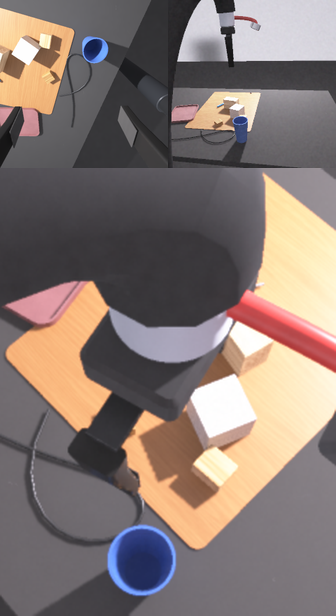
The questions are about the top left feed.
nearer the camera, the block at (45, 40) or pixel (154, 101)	block at (45, 40)
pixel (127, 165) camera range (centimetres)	219.2
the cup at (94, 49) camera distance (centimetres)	46.1
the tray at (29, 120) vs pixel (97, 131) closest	tray at (29, 120)
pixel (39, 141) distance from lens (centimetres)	64.0
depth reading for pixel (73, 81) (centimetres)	52.2
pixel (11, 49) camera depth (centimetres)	44.0
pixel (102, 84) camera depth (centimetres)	54.2
